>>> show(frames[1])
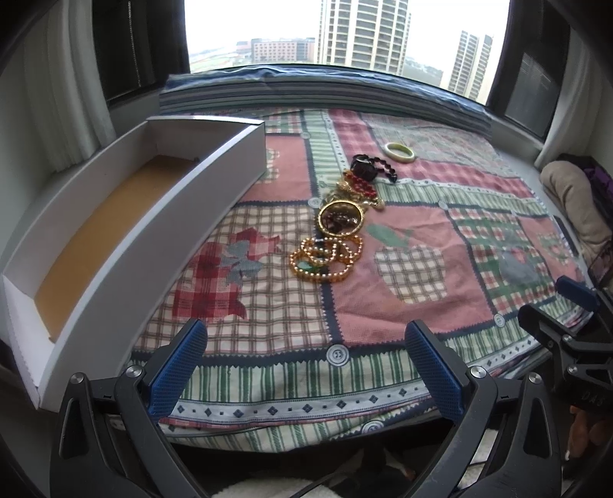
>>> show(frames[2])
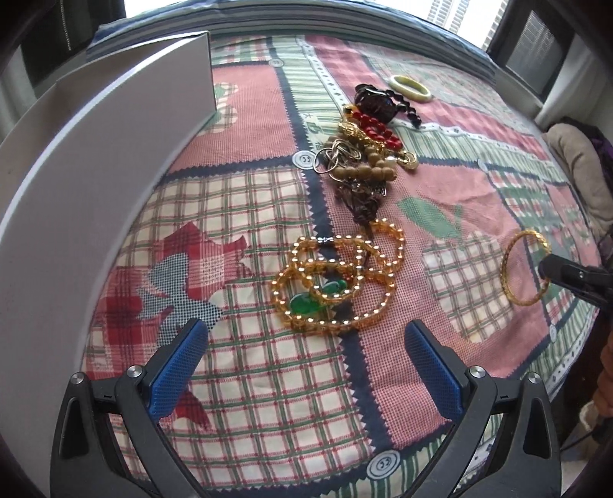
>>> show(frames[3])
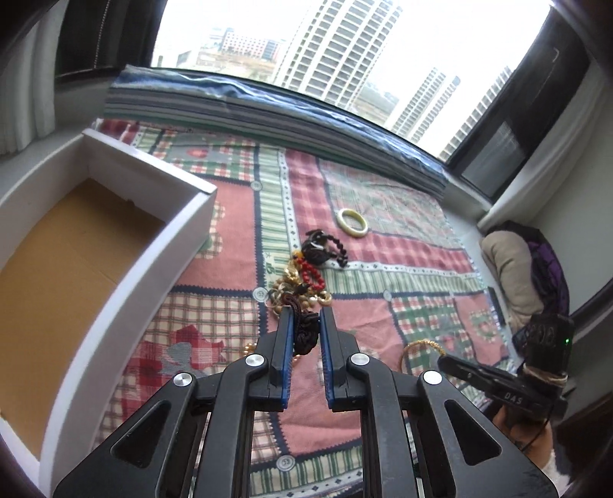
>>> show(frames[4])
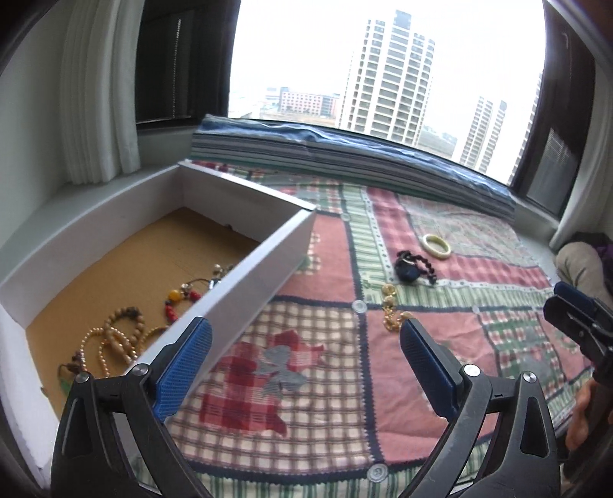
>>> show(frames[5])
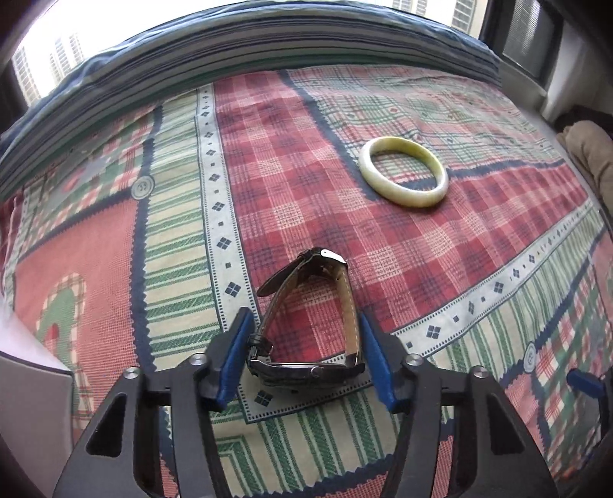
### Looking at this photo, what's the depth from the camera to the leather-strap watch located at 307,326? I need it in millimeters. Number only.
122

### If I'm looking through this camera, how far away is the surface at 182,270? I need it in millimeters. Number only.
136

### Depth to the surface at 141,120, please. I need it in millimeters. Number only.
217

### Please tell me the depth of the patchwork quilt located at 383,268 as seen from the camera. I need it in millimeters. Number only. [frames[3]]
478

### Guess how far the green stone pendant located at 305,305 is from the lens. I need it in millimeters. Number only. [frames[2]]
142

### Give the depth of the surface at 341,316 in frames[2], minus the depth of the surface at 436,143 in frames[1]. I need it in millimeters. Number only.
-414

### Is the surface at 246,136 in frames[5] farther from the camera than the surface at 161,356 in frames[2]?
Yes.

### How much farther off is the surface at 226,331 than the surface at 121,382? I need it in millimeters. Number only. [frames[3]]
103

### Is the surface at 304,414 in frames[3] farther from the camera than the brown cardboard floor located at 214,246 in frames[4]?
No.

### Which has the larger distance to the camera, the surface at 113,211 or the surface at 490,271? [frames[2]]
surface at 490,271

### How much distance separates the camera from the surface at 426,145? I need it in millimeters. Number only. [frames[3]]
856

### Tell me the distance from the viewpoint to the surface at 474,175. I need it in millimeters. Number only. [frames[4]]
692

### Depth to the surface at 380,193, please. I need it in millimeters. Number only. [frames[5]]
162

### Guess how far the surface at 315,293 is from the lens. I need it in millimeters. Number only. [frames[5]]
131

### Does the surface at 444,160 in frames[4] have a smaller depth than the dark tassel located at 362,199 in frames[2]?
No.

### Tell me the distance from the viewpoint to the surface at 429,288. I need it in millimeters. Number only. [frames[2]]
156

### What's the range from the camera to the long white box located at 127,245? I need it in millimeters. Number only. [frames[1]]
181

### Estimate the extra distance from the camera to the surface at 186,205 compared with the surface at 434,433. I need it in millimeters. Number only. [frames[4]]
276

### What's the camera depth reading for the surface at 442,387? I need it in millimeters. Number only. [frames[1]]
67

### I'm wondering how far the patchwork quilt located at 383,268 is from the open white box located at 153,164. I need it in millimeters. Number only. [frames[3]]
458

